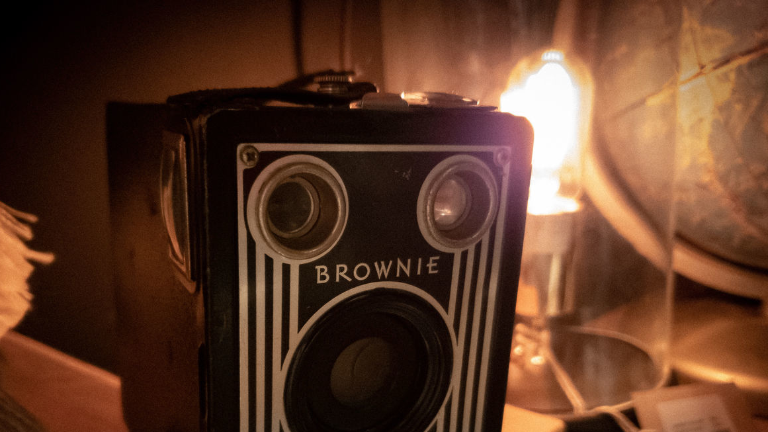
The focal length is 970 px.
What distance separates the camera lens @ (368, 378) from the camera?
About 28.9 cm.
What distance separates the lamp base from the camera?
About 40.5 cm.
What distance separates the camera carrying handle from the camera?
About 25.9 cm.
